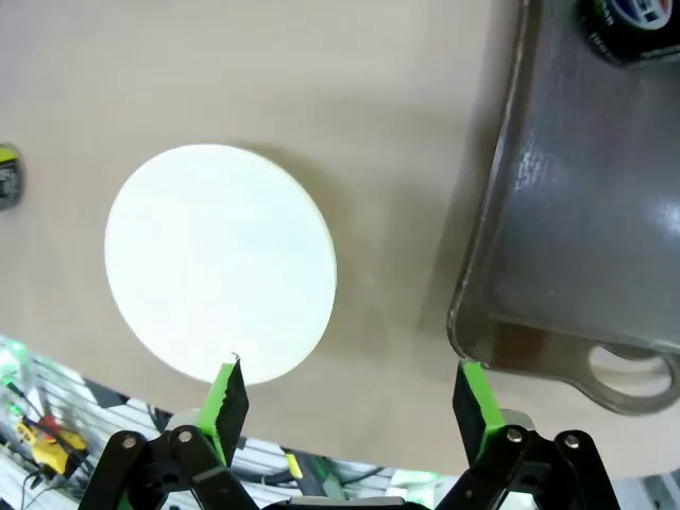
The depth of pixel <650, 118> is 5.4 inches.
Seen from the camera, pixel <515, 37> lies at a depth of 5.6 inches.
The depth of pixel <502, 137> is 6.2 inches.
